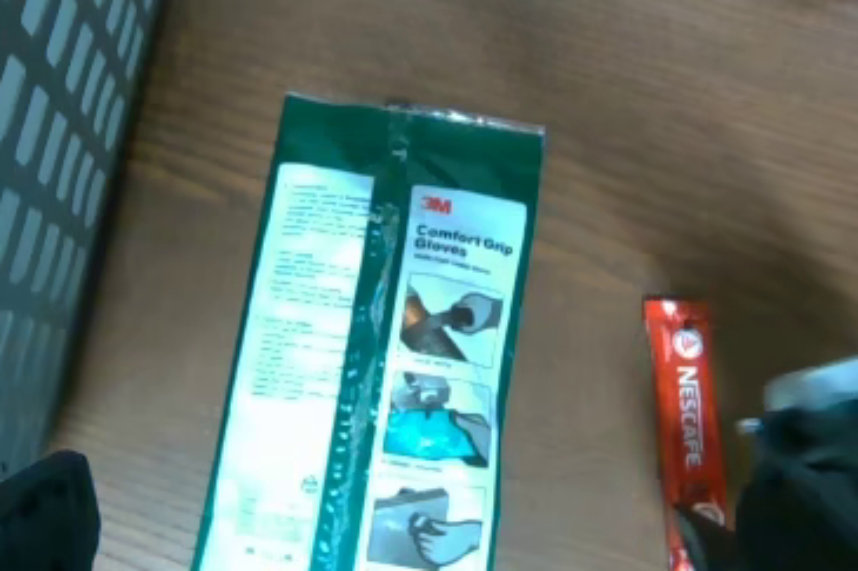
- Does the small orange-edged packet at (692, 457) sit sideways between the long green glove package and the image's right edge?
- yes
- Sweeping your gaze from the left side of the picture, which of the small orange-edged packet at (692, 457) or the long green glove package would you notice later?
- the small orange-edged packet
